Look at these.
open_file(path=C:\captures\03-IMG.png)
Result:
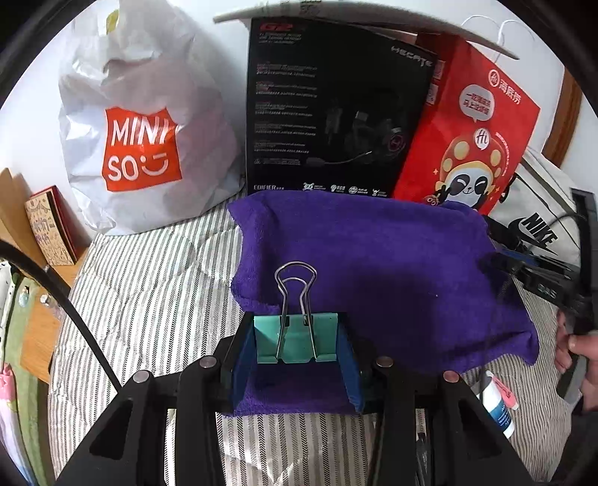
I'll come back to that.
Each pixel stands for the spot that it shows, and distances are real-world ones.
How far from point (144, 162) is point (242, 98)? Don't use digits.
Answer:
twelve centimetres
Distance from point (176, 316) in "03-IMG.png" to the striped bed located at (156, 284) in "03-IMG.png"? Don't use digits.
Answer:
five centimetres
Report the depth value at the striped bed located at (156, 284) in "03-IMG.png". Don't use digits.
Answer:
twenty centimetres
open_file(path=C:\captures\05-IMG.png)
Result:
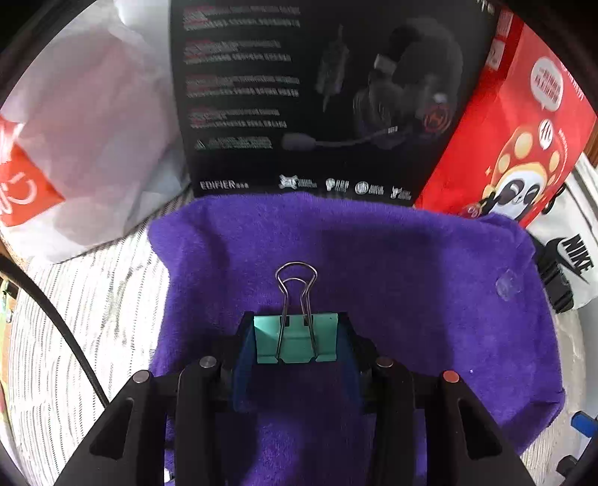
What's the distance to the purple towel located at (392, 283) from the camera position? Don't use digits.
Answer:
fifteen centimetres
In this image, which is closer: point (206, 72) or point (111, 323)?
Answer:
point (206, 72)
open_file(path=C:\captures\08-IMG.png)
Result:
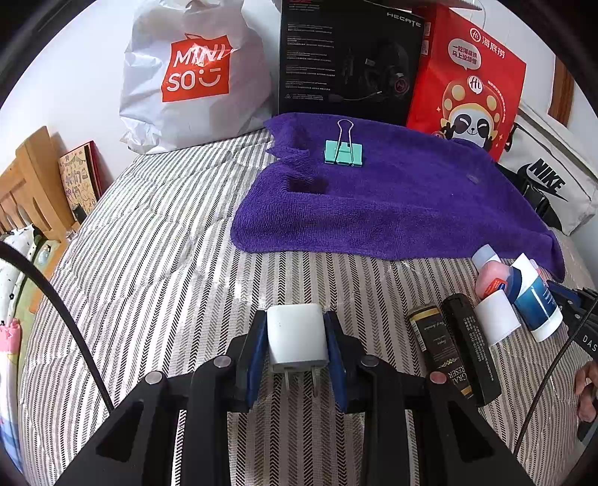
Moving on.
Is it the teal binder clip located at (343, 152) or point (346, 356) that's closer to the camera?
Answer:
point (346, 356)
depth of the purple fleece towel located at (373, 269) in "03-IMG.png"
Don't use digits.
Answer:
twenty-three centimetres
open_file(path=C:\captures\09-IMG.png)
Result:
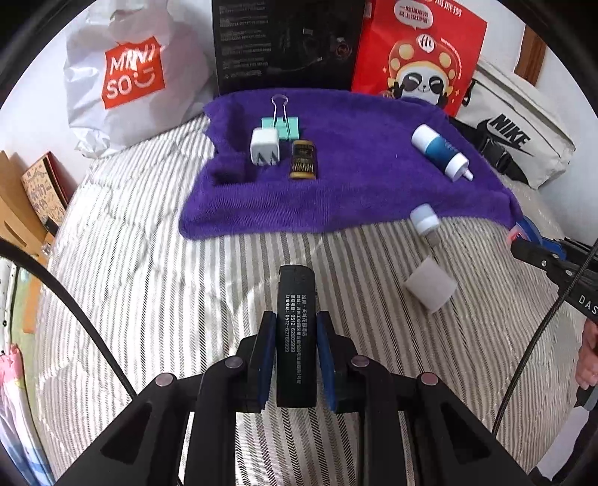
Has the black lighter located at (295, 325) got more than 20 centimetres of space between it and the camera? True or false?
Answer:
false
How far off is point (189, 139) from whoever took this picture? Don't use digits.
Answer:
twenty-four centimetres
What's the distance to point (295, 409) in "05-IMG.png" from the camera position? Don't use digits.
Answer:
eleven centimetres
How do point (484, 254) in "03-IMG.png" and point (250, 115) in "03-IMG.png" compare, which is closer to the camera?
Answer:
point (250, 115) in "03-IMG.png"
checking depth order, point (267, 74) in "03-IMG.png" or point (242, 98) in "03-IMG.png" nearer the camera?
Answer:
point (267, 74) in "03-IMG.png"
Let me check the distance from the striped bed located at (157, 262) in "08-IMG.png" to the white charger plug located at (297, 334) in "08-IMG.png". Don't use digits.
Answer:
twelve centimetres
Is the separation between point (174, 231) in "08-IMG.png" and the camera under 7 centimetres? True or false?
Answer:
false
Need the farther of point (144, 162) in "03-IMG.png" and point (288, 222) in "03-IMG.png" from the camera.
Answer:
point (288, 222) in "03-IMG.png"
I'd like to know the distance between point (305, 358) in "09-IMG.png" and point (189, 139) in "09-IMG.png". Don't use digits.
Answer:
twenty-eight centimetres
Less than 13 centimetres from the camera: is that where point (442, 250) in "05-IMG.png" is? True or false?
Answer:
false
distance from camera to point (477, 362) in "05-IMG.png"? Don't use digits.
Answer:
twelve centimetres
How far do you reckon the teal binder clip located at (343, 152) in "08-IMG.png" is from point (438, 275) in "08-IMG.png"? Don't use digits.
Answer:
sixteen centimetres
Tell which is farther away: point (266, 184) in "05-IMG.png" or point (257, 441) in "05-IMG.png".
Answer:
point (266, 184) in "05-IMG.png"
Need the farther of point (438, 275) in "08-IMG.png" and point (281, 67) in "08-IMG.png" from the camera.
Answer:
point (281, 67) in "08-IMG.png"
